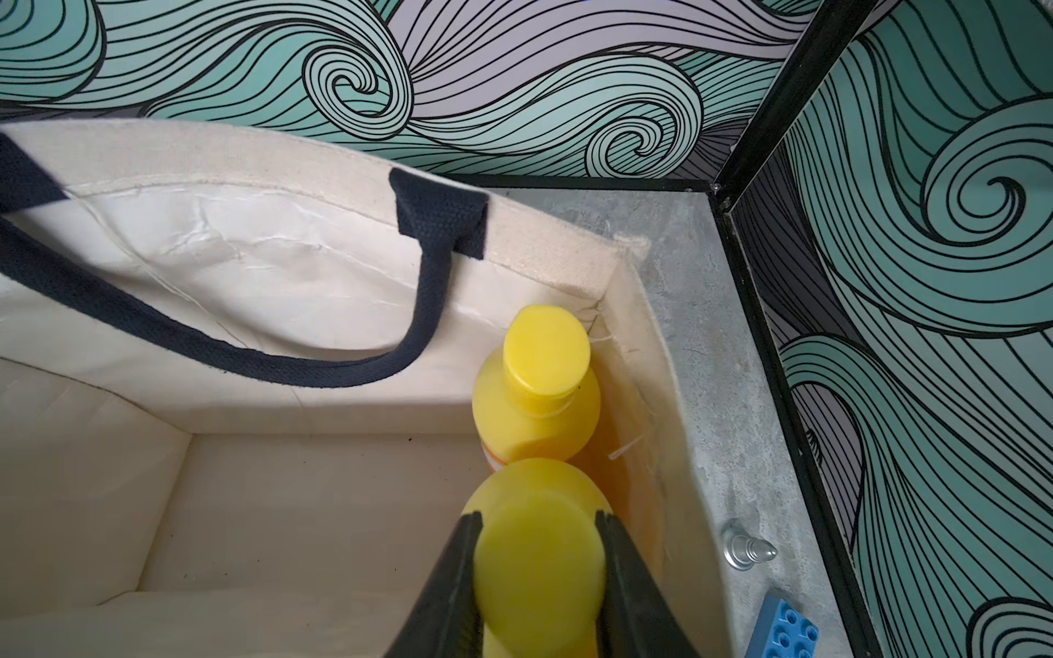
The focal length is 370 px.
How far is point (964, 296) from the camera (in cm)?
27.6
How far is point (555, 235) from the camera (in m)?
0.134
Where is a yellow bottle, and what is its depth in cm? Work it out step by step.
Pixel: (539, 563)
Edge pixels: (473, 558), (605, 558)
Span in the image = 605 - 473 = 132 px
True span ~ 2.7 cm
Depth = focal length * true span / span in the image = 370 * 2.7 / 132 = 7.6 cm
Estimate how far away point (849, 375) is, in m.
0.369
